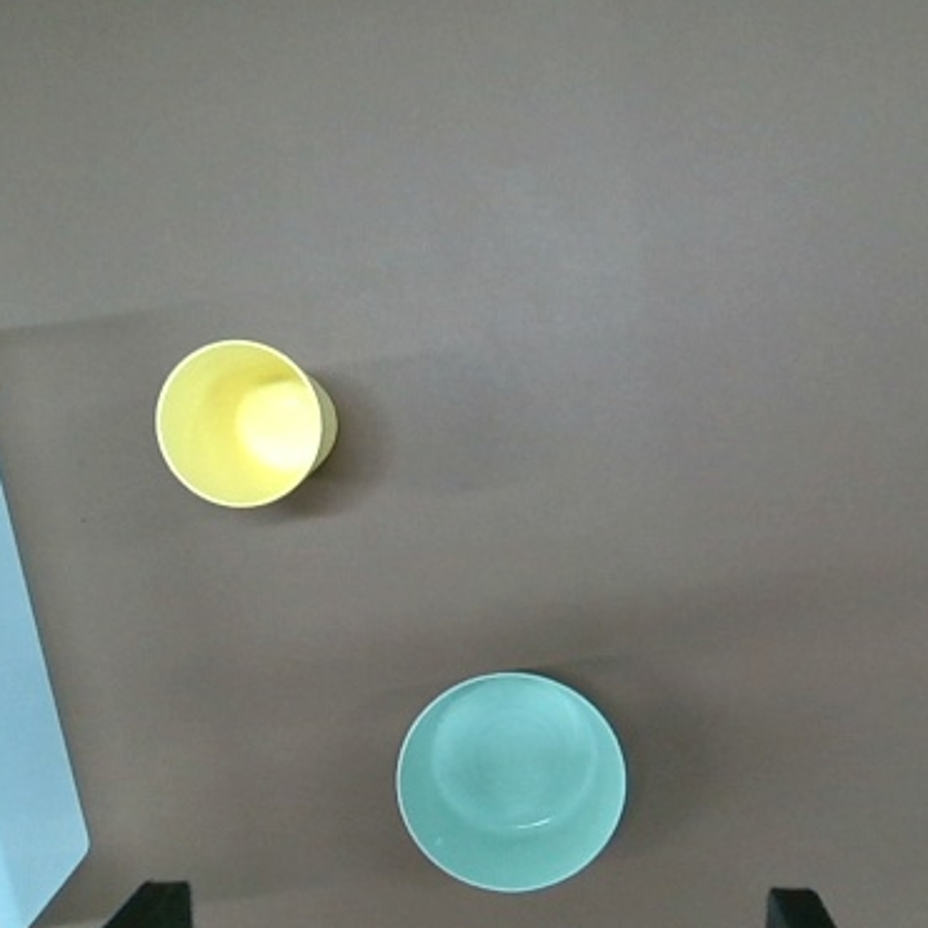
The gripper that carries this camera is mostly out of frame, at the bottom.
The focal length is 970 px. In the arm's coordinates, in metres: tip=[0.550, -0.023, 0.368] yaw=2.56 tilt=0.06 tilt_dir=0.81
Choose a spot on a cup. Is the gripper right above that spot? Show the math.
Cup: pixel (246, 423)
Spot straight below the gripper: (534, 549)
Offset right in the picture ≈ -0.153 m
Offset up in the picture ≈ 0.071 m
Picture right, in the arm's axes = (cos(yaw), sin(yaw)) = (cos(2.56), sin(2.56)) = (-0.836, 0.549)
Picture up, in the arm's axes = (-sin(yaw), cos(yaw)) = (-0.549, -0.836)
Move = offset right × picture right + offset up × picture up = -0.153 × (-0.836, 0.549) + 0.071 × (-0.549, -0.836) = (0.089, -0.143) m
New position = tip + move = (0.550, -0.023) + (0.089, -0.143) = (0.639, -0.166) m
Length of the move = √(0.089² + (-0.143)²) = 0.168 m
Lined up (within 0.02 m)? 0.168 ≥ 0.02, so no
